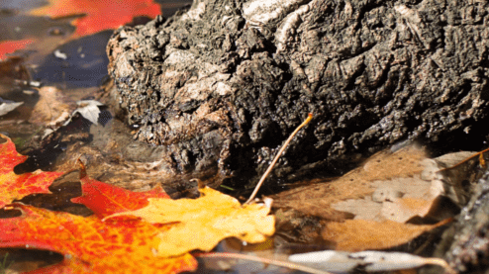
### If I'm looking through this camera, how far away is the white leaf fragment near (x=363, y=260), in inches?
The white leaf fragment near (x=363, y=260) sits about 16 in away.

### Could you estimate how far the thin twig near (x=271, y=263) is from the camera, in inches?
Its depth is about 16 in.

